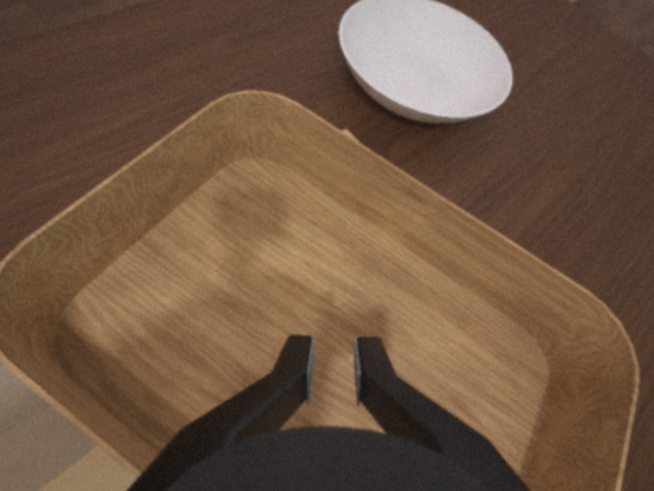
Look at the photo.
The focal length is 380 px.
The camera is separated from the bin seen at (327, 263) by 26.7 centimetres.
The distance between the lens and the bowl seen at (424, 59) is 39.4 centimetres.
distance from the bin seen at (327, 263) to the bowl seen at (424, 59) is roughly 26.2 centimetres
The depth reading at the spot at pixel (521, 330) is 27.2 centimetres.
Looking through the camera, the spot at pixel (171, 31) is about 34.9 centimetres away.
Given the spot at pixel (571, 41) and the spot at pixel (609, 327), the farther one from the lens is the spot at pixel (571, 41).
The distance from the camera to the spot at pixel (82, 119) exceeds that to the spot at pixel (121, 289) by 5.5 centimetres.
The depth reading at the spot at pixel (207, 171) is 27.1 centimetres.
